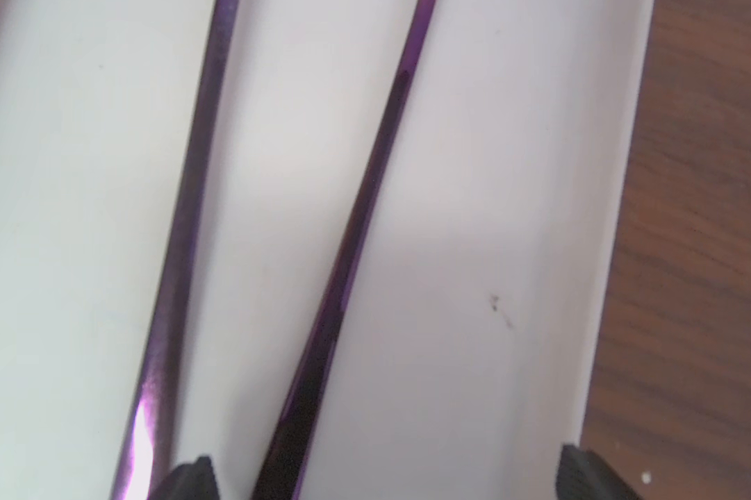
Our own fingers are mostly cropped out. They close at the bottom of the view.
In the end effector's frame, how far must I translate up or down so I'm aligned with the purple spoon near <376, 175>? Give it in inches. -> up 1.8 in
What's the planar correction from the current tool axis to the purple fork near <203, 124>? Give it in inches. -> left 1.6 in, up 2.3 in
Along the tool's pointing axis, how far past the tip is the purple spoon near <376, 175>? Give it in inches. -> approx. 1.6 in
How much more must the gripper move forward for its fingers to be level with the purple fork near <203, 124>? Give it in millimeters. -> approx. 42 mm
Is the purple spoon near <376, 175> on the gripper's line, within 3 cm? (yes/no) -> no
